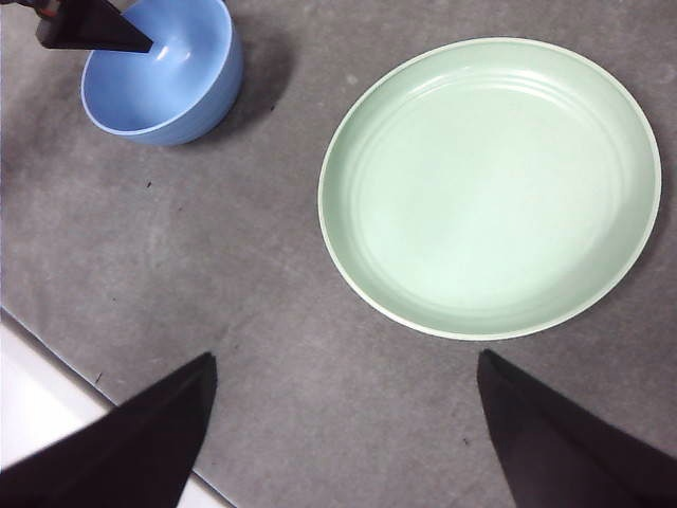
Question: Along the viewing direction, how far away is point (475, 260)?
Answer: 300 millimeters.

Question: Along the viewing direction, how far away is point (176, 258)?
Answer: 373 millimeters.

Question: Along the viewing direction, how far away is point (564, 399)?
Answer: 95 millimeters.

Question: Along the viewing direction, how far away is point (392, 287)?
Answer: 308 millimeters.

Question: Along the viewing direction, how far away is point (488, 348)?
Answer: 285 millimeters.

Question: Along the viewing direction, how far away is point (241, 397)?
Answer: 321 millimeters.

